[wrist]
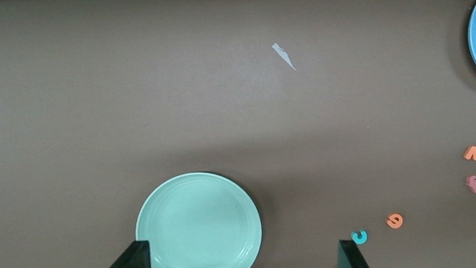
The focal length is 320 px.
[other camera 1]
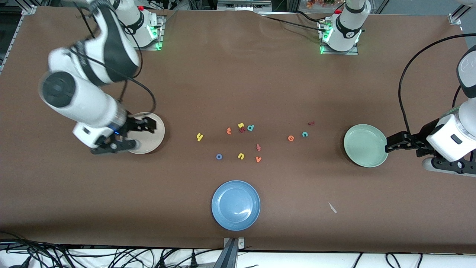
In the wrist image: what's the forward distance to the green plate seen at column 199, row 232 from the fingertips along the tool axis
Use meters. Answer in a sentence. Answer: For the fingertips to be even with the green plate seen at column 199, row 232, the arm must advance 0.347m.
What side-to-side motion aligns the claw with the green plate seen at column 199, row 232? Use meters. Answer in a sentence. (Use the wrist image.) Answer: The lateral shift required before the jaws line up with the green plate seen at column 199, row 232 is 0.099m left.
